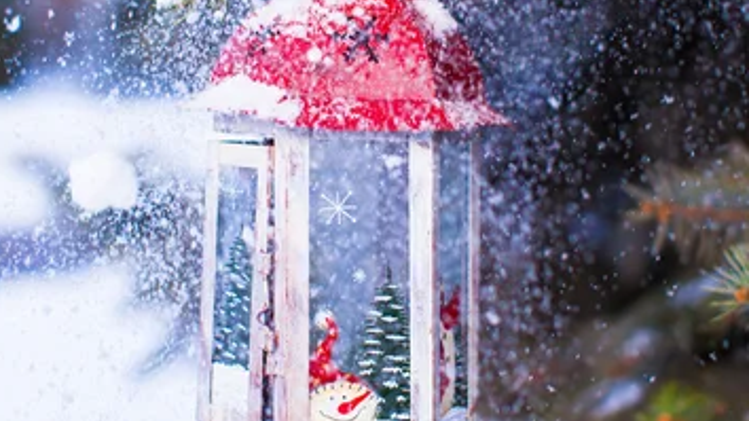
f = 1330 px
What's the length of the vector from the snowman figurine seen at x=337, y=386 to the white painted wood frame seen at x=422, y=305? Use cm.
5.7 cm.

